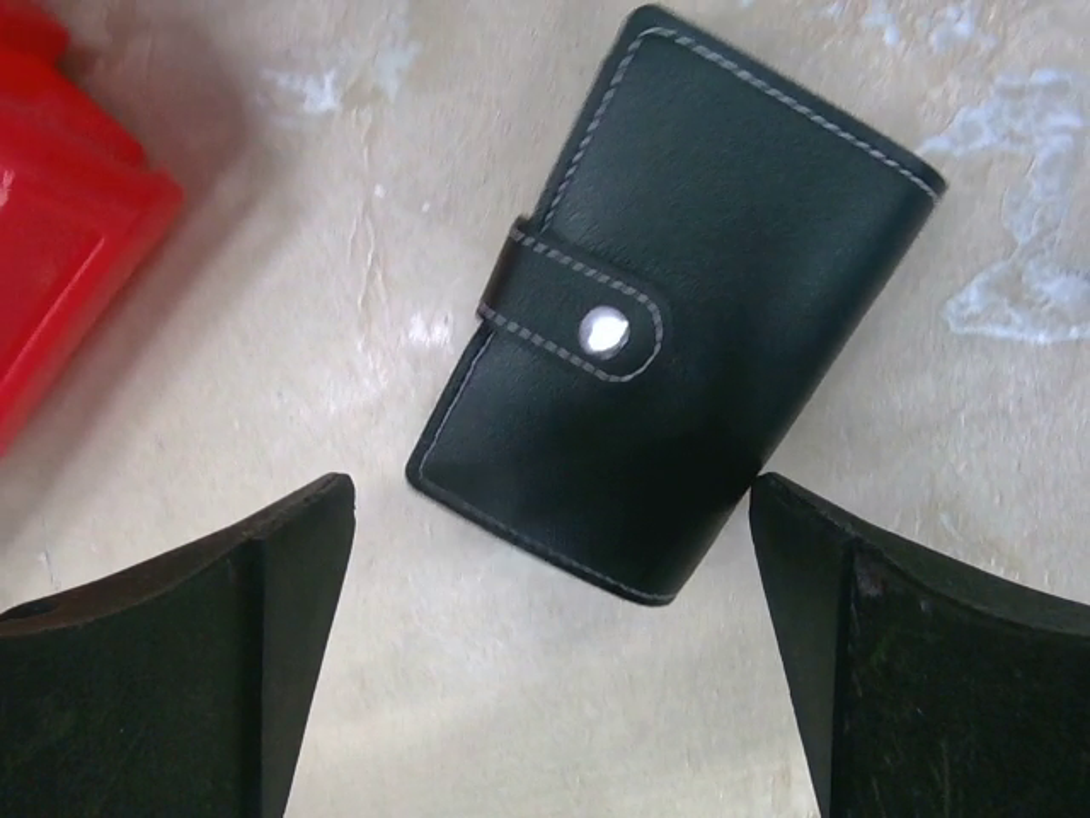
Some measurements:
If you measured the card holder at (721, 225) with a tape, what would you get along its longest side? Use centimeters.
I'd say 10.6 centimeters.

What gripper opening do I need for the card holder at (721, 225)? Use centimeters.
That'd be about 6.9 centimeters.

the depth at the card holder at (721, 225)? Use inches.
The card holder at (721, 225) sits about 5.0 inches away.

